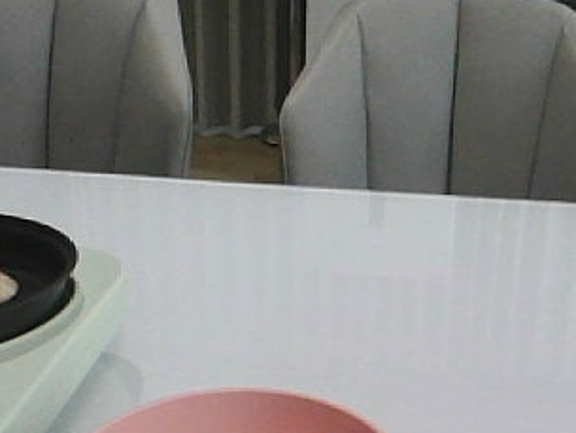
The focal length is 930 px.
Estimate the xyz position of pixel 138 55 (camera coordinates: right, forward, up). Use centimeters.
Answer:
(-20.7, 134.4, 22.3)

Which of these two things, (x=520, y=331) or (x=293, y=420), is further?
(x=520, y=331)

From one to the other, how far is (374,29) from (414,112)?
128mm

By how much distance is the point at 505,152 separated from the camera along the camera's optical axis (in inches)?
52.09

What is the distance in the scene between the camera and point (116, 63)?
1376 millimetres

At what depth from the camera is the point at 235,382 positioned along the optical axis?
0.549 metres

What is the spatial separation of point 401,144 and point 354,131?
76mm

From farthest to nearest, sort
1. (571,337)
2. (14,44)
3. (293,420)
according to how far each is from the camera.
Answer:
(14,44)
(571,337)
(293,420)

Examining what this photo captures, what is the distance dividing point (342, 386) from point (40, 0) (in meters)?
1.023

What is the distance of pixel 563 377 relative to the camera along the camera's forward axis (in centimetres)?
55.5

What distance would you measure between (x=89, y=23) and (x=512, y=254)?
84.2 cm

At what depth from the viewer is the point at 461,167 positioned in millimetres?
1353

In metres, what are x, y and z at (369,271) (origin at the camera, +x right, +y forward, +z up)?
(0.063, 0.713, -0.042)

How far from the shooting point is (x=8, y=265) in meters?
0.558

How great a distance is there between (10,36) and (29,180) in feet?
1.855

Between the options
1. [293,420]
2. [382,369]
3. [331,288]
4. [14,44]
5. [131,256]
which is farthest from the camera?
[14,44]

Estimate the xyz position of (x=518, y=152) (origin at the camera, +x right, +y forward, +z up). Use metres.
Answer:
(0.327, 1.314, 0.091)

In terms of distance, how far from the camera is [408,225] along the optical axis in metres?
0.814

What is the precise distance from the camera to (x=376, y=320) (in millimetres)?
632

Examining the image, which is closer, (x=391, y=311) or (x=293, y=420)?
(x=293, y=420)

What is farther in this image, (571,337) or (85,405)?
(571,337)

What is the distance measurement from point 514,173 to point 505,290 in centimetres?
66.2

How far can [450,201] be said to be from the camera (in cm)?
88.8
